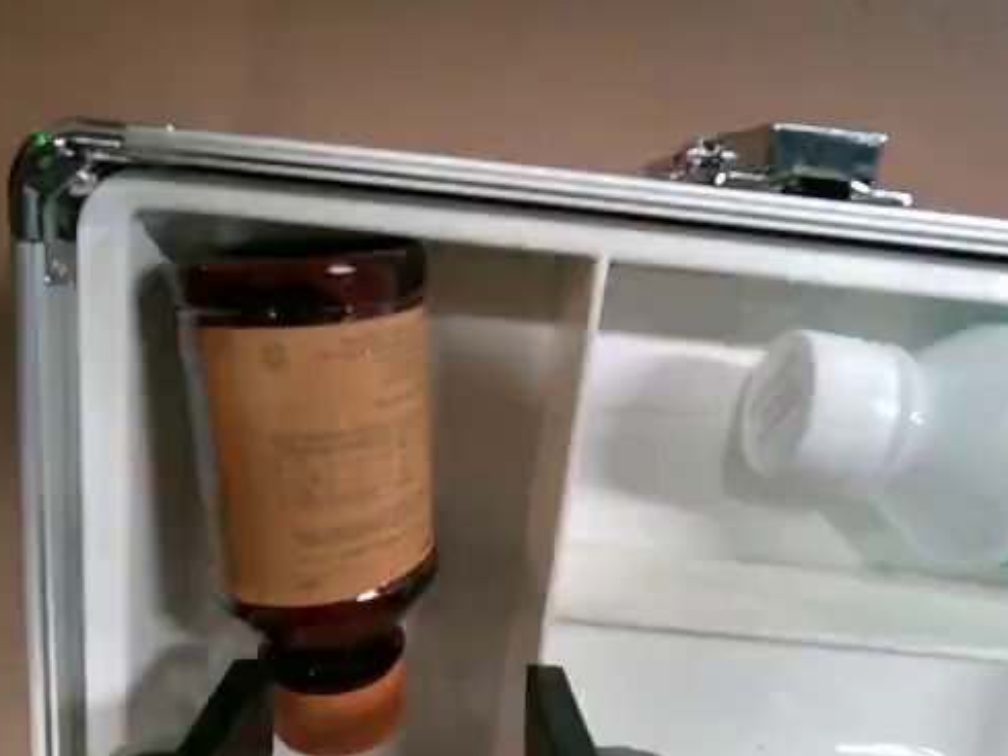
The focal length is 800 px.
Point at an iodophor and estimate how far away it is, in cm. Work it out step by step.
Location: (314, 460)
Edges: (217, 505), (431, 494)
Size in pixels = sqrt((431 - 217)**2 + (505 - 494)**2) = 214 px
Real size ~ 3.6 cm
Distance = focal length * real size / size in pixels = 800 * 3.6 / 214 = 13.5 cm
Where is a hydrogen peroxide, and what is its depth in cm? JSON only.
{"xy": [934, 452], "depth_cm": 13.9}
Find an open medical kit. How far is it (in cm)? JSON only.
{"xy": [69, 452], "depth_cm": 13.6}
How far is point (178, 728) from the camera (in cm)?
16.8
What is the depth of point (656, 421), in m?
0.172
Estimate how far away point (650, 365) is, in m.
0.169
